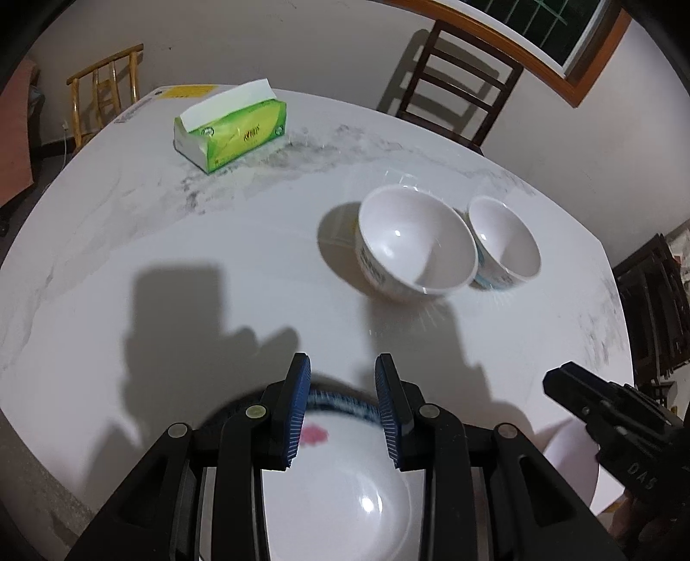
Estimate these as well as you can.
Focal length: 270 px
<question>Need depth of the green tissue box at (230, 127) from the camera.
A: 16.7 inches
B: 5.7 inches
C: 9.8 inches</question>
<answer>C</answer>
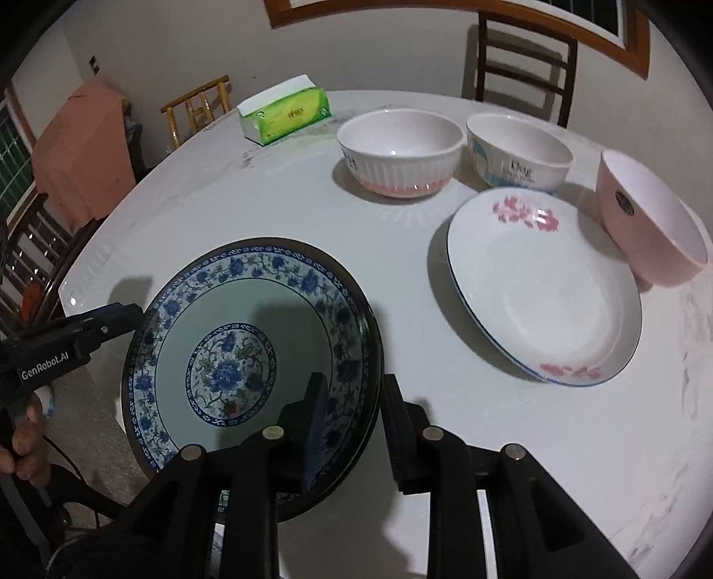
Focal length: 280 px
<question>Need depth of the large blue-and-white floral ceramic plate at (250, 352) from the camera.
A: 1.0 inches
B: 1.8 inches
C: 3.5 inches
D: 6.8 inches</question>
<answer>D</answer>
